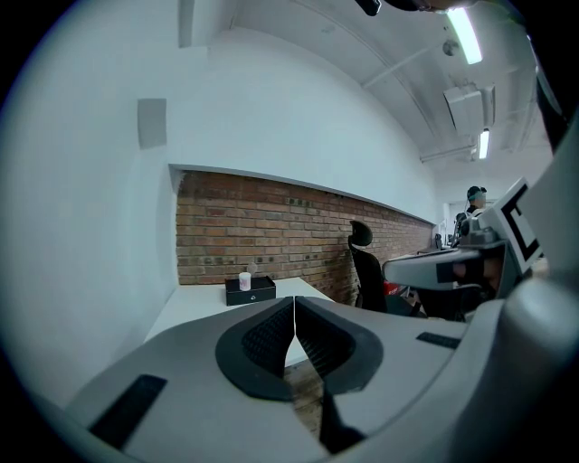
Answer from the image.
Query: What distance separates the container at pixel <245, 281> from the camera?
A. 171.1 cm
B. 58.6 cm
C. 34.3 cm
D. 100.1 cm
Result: B.
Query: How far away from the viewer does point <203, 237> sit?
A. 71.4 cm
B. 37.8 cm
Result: A.
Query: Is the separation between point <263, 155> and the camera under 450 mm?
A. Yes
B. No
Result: B.
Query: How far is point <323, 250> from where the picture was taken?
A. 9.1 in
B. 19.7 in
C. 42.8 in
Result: C.
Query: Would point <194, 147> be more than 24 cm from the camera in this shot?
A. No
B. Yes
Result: B.
